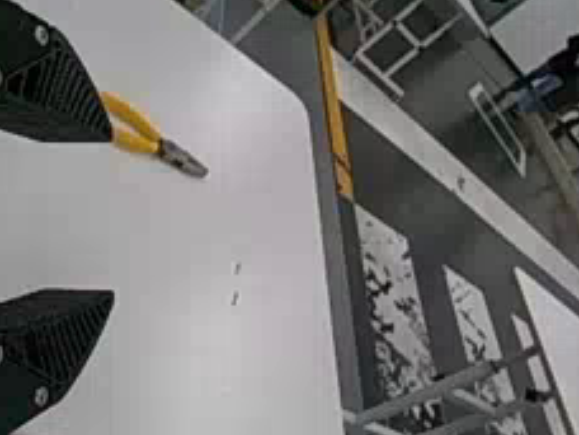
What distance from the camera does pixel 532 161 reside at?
21.555 feet

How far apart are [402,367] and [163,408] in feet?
6.07

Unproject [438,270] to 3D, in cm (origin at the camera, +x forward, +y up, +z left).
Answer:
(285.1, -27.5, -76.7)

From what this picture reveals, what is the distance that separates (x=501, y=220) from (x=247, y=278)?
4.02 meters

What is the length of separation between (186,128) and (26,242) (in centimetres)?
26.1

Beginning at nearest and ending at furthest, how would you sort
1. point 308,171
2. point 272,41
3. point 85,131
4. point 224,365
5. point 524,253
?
1. point 85,131
2. point 224,365
3. point 308,171
4. point 272,41
5. point 524,253

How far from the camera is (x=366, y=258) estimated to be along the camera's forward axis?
2370 millimetres

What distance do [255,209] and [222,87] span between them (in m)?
0.19

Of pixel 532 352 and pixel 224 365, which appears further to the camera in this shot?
pixel 532 352

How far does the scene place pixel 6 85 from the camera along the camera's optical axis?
0.451ft

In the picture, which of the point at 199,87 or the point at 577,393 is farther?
the point at 577,393

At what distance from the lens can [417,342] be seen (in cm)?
231.0

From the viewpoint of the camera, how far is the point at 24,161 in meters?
0.44

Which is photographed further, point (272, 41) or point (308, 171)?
point (272, 41)

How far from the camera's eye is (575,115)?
754.2 cm

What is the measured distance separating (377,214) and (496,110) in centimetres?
449.0

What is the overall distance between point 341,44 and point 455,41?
3.92 metres

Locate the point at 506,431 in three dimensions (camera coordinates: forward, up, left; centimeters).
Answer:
(248.4, -96.3, -97.9)

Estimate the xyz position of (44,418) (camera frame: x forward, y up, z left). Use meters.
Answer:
(0.349, -0.127, 0.155)

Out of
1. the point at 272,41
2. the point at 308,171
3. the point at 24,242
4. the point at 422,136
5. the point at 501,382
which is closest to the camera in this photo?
the point at 24,242

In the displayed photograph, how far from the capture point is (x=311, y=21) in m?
3.56

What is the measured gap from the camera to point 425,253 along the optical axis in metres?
2.84

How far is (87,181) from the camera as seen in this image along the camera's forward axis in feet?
1.56
